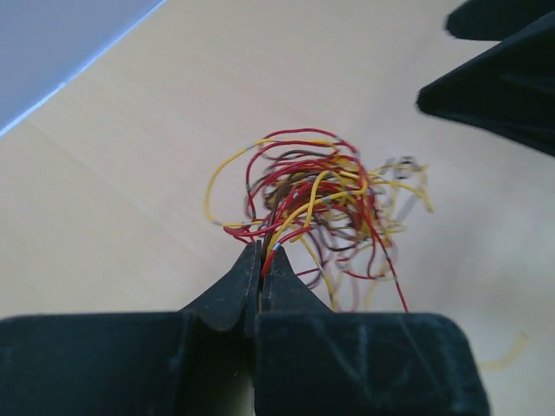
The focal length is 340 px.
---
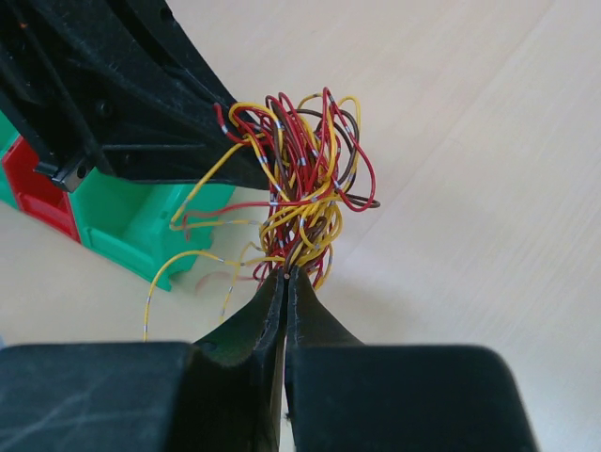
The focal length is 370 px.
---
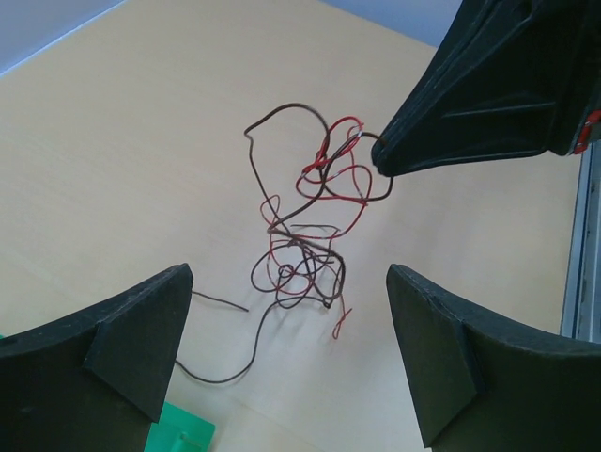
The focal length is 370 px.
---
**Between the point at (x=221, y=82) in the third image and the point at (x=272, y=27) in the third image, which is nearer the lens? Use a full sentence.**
For the point at (x=272, y=27) in the third image versus the point at (x=221, y=82) in the third image, closer to the camera is the point at (x=221, y=82) in the third image.

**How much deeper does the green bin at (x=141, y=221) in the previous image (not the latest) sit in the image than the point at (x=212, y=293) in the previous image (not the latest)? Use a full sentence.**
Behind the point at (x=212, y=293) in the previous image (not the latest), at a greater camera distance, sits the green bin at (x=141, y=221) in the previous image (not the latest), by 5.5 cm.

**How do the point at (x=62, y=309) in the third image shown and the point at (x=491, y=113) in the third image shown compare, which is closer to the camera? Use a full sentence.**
Between the point at (x=62, y=309) in the third image shown and the point at (x=491, y=113) in the third image shown, the one that comes first in depth is the point at (x=491, y=113) in the third image shown.

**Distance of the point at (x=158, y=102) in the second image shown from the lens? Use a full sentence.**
The z-distance from the camera to the point at (x=158, y=102) in the second image shown is 14.0 cm.

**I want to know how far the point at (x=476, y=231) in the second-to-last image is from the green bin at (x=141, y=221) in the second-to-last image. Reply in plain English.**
Straight-line distance, the point at (x=476, y=231) in the second-to-last image to the green bin at (x=141, y=221) in the second-to-last image: 33.3 cm.

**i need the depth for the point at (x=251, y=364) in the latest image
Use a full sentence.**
Seen from the camera, the point at (x=251, y=364) in the latest image lies at a depth of 31.3 cm.

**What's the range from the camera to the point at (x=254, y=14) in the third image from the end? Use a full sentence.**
From where the picture was taken, the point at (x=254, y=14) in the third image from the end is about 47.4 cm away.

